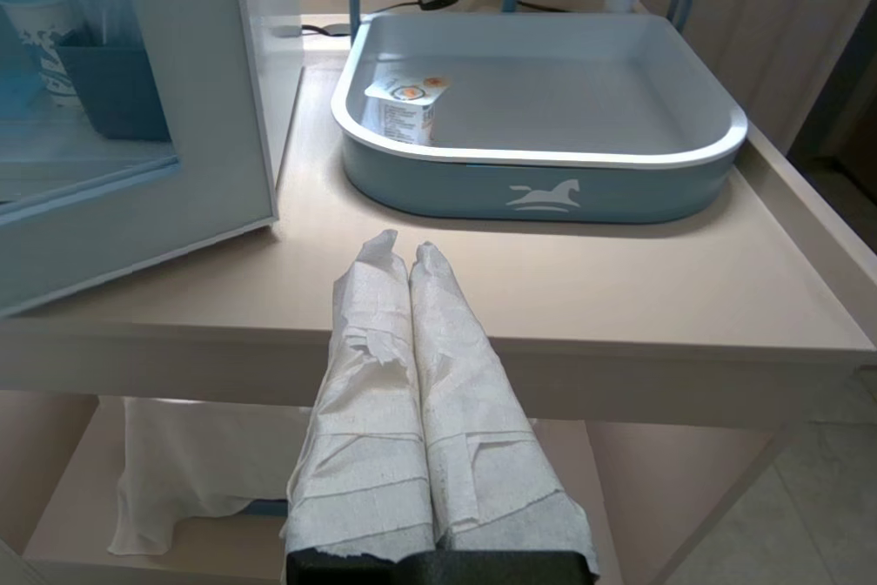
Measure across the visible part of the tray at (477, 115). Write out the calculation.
Physical size ≈ 34.9 cm
Edges: (331, 112), (747, 122)
Size in pixels = √((747 − 331)² + (122 − 112)²) = 416 px
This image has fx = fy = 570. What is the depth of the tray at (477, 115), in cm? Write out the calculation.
Distance = focal length × physical size ÷ size in pixels = 570 × 34.9 ÷ 416 = 47.8 cm
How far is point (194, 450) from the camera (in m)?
0.714
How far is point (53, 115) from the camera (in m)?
0.513
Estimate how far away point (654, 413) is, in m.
0.437
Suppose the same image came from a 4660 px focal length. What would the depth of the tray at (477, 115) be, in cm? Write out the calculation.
Distance = focal length × physical size ÷ size in pixels = 4660 × 34.9 ÷ 416 = 390.9 cm
